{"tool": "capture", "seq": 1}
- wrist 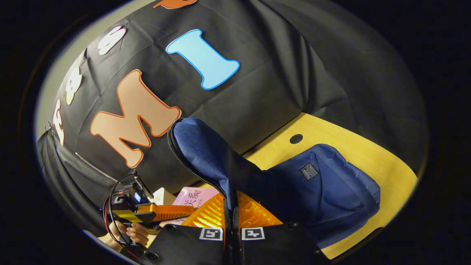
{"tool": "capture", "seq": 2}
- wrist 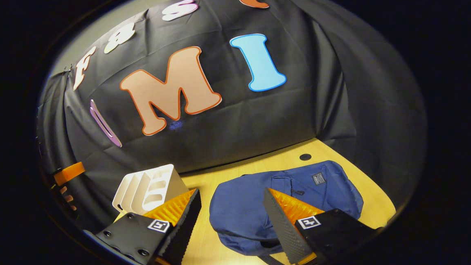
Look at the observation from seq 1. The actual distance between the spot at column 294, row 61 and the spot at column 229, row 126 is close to 41 cm.
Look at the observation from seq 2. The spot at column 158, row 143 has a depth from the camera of 52 cm.
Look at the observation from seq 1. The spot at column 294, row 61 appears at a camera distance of 43 cm.
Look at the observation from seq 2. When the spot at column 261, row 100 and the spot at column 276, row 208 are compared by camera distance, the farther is the spot at column 261, row 100.
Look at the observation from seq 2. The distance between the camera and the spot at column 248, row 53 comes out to 43 cm.
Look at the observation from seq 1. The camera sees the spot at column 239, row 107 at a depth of 46 cm.
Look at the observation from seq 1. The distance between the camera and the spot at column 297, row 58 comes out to 42 cm.
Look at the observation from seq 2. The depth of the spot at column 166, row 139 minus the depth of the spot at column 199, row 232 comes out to 23 cm.
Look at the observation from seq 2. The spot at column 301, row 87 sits 48 cm from the camera.
